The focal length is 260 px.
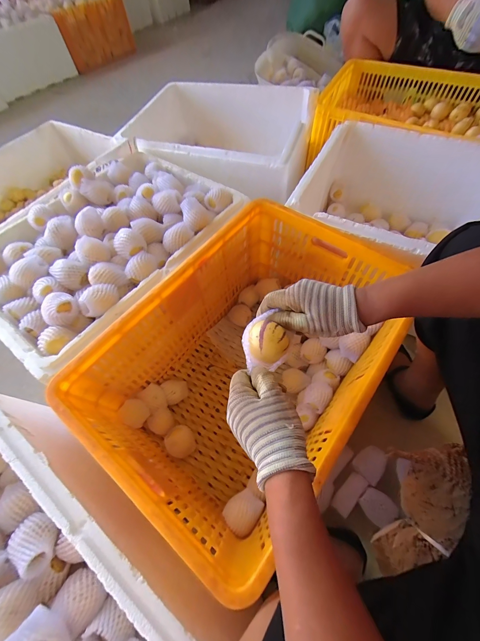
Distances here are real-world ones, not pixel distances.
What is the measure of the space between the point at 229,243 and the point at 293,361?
343 millimetres

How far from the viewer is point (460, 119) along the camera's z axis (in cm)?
91.2

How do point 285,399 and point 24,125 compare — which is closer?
point 285,399

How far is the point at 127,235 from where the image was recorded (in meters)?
0.548

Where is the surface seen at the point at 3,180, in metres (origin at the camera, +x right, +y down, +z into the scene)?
(-0.910, -0.539, 1.000)

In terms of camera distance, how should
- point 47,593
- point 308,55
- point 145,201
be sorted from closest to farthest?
point 47,593 < point 145,201 < point 308,55

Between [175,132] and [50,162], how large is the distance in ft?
1.797

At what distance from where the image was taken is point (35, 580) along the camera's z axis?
360mm

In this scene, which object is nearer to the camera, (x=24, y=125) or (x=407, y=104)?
(x=407, y=104)

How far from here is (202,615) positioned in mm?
329

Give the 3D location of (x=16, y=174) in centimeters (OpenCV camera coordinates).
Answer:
(-89.3, -58.4, 103.8)

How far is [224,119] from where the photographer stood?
3.403ft

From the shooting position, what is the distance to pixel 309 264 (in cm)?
65.7

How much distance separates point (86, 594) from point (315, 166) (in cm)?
90.7

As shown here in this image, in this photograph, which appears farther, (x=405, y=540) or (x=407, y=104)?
(x=407, y=104)

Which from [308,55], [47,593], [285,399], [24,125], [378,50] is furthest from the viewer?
[24,125]

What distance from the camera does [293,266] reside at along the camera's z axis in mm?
697

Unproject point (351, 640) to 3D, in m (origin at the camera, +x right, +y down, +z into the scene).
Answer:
(0.076, 0.219, 0.178)

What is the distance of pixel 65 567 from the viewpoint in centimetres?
38.6

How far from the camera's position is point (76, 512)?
0.349 metres

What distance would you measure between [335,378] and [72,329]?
0.578m

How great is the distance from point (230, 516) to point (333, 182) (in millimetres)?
969

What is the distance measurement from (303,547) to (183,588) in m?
0.269
